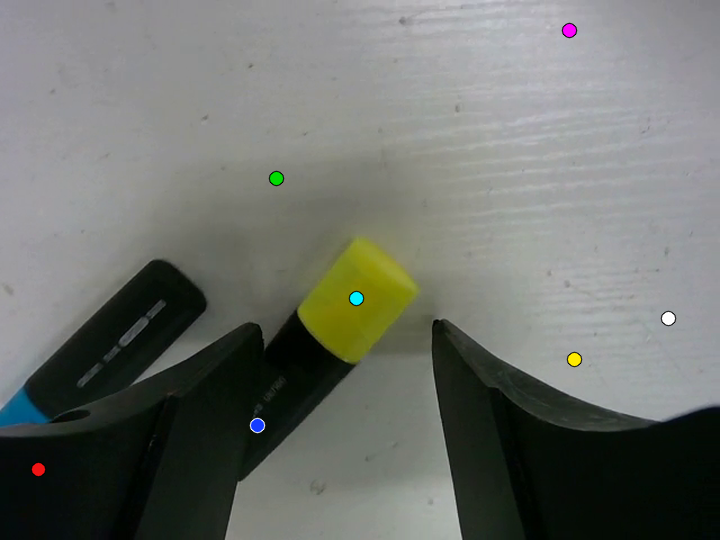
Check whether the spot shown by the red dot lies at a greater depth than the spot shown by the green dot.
no
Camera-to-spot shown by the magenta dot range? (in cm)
12.0 cm
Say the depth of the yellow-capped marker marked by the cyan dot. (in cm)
13.7 cm
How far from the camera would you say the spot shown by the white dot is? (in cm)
14.8 cm
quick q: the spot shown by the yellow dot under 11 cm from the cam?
no
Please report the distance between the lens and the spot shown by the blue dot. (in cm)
15.6 cm
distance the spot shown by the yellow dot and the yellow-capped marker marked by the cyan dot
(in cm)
8.2 cm
